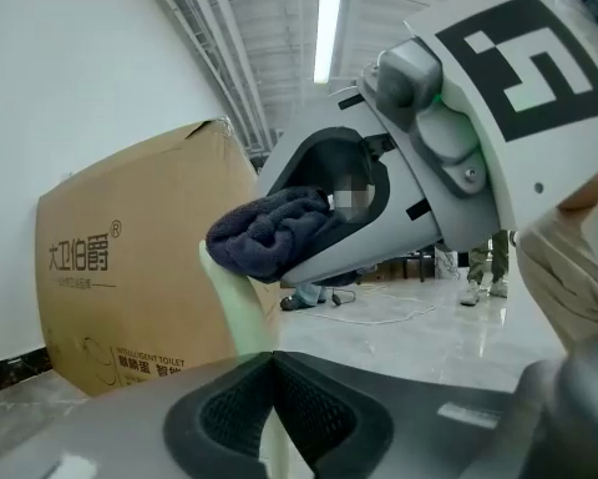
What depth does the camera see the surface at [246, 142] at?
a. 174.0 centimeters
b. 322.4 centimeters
b
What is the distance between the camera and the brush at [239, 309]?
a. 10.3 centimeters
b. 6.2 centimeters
a
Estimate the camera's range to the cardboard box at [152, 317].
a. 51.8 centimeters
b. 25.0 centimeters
b
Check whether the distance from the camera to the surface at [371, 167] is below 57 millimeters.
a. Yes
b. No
b
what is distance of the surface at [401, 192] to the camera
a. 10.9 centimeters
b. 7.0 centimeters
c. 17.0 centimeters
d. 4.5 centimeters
a
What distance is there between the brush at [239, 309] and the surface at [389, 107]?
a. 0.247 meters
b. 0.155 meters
b
